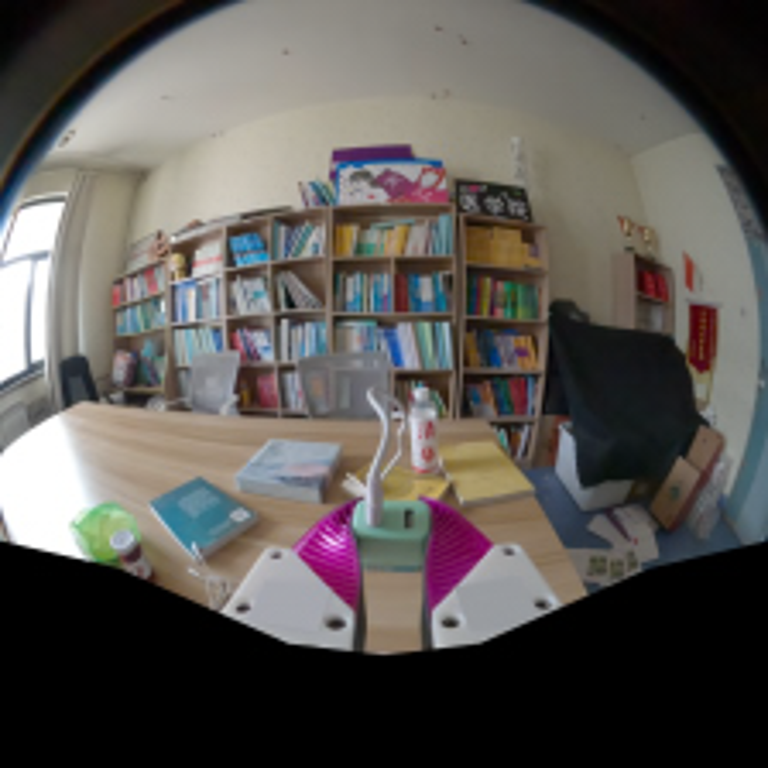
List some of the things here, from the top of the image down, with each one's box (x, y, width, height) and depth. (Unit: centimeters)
- wooden bookshelf: [456, 213, 93, 253]; 173.8 cm
- stack of books: [336, 213, 117, 44]; 179.1 cm
- stack of books: [274, 223, 52, 38]; 179.4 cm
- stack of books: [333, 271, 58, 41]; 184.1 cm
- stack of books: [394, 271, 59, 41]; 183.0 cm
- stack of books: [274, 271, 48, 41]; 183.7 cm
- stack of books: [466, 274, 76, 45]; 179.7 cm
- stack of books: [230, 274, 41, 41]; 186.7 cm
- stack of books: [175, 278, 48, 44]; 191.5 cm
- stack of books: [117, 298, 48, 38]; 197.4 cm
- stack of books: [281, 319, 48, 44]; 190.0 cm
- stack of books: [463, 329, 75, 41]; 188.9 cm
- stack of books: [230, 329, 44, 34]; 194.3 cm
- gray mesh chair: [298, 353, 93, 65]; 148.6 cm
- stack of books: [466, 377, 72, 41]; 190.5 cm
- white bottle: [408, 387, 31, 86]; 63.9 cm
- teal book: [151, 477, 106, 78]; 47.5 cm

